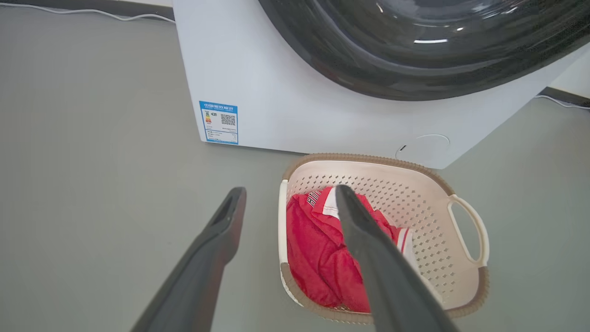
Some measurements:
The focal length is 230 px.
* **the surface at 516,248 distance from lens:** 572 mm
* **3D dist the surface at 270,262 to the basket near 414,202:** 328 mm
